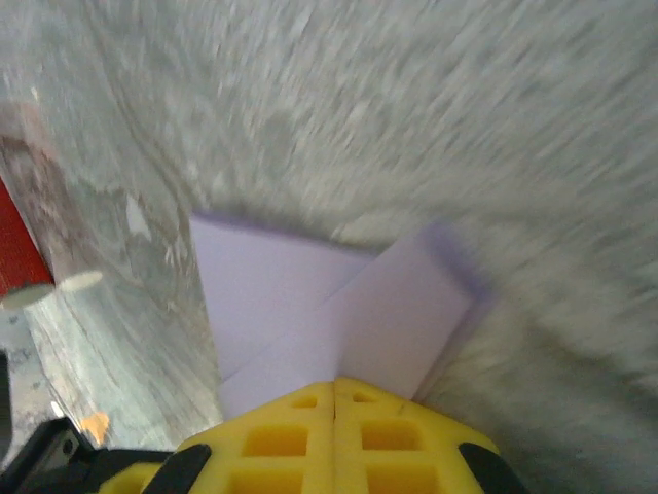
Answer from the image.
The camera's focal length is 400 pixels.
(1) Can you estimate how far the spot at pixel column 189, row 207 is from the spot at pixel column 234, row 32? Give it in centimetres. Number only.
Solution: 5.6
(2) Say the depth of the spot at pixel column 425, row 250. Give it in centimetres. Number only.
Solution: 6.8
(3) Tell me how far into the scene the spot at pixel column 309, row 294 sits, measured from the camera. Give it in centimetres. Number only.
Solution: 9.3
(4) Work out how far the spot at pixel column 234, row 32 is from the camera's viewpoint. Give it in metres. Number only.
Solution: 0.086
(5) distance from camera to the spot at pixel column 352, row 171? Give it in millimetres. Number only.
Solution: 74
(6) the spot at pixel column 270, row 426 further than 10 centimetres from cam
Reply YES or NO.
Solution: NO.
